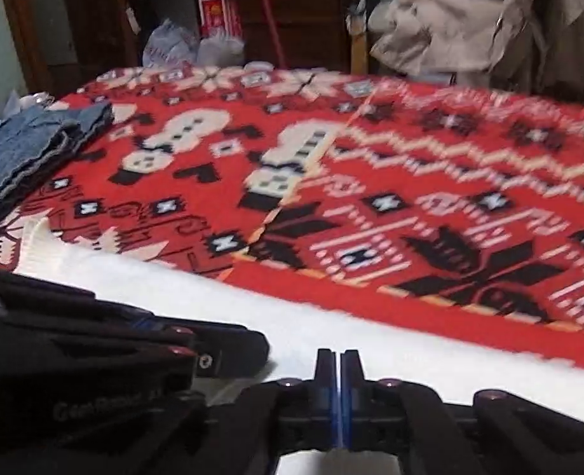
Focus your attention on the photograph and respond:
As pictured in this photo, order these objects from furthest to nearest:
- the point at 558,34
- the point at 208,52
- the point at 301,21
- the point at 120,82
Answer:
the point at 208,52 → the point at 301,21 → the point at 558,34 → the point at 120,82

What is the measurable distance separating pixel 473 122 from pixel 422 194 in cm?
13.6

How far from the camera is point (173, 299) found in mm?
237

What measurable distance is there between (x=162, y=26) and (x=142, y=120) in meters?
1.903

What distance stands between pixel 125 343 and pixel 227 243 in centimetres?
17.5

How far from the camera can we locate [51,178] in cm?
39.2

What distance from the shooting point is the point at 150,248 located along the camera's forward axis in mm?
298

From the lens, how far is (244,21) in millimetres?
1802

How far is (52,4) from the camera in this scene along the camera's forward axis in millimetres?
2518

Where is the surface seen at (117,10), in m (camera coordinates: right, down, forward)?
(-0.817, -1.031, 1.879)

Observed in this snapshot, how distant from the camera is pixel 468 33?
85.1cm

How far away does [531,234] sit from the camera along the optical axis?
268 millimetres

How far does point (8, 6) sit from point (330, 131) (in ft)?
5.758

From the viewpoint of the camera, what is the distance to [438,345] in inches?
7.79

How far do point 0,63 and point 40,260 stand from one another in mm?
1732

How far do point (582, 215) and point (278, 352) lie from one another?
0.225m

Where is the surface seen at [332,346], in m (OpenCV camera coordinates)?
(0.017, 0.048, 0.205)

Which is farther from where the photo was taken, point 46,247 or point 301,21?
point 301,21

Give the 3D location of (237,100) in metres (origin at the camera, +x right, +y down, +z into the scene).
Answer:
(-0.059, -0.145, 0.486)

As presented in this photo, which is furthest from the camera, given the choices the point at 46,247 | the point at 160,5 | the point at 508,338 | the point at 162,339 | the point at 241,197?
the point at 160,5

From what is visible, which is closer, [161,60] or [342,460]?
[342,460]

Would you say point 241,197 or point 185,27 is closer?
point 241,197

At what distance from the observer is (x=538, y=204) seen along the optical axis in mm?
291
